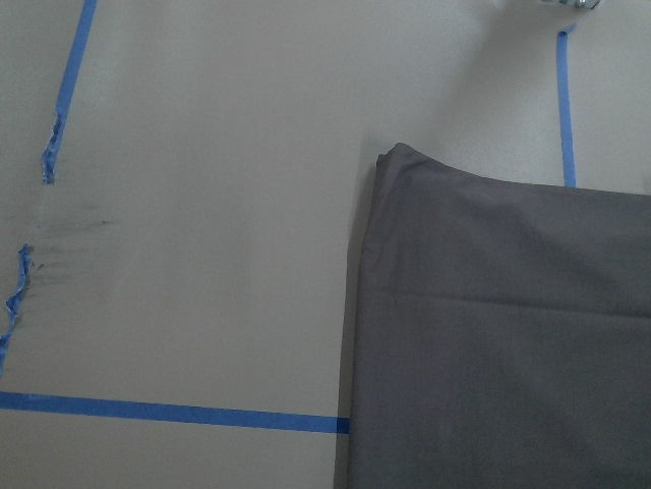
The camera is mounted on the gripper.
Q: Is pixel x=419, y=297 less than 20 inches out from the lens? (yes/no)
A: yes
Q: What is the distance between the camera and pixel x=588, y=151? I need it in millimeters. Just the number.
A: 396
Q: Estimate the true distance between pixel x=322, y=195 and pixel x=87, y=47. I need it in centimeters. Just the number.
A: 21.5
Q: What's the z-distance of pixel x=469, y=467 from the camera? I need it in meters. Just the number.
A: 0.312
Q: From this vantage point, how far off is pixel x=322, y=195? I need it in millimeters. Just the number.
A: 356
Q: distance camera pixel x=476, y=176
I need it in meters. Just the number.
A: 0.377
